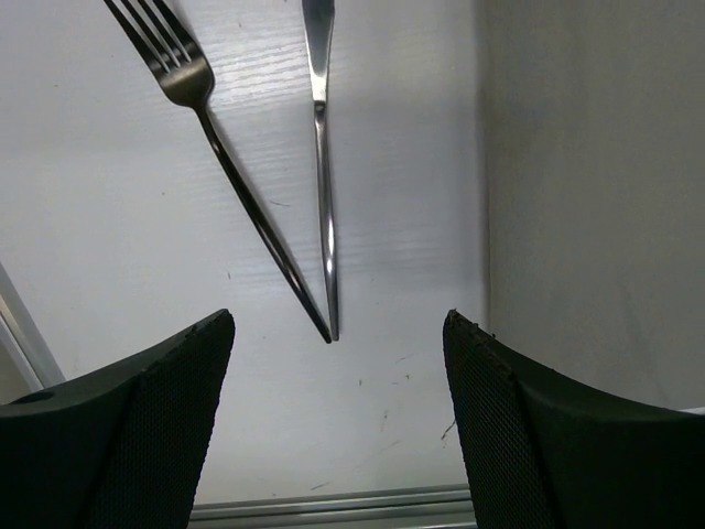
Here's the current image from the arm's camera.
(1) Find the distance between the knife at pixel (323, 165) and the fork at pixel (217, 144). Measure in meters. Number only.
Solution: 0.055
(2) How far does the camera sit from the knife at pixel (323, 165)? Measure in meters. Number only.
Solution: 0.228
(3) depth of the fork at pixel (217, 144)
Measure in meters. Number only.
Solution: 0.221
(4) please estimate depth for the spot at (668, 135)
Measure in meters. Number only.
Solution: 0.211
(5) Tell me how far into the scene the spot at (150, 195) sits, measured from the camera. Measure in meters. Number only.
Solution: 0.237
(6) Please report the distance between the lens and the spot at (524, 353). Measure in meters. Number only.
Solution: 0.267
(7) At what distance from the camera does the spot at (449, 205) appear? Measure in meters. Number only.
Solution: 0.238
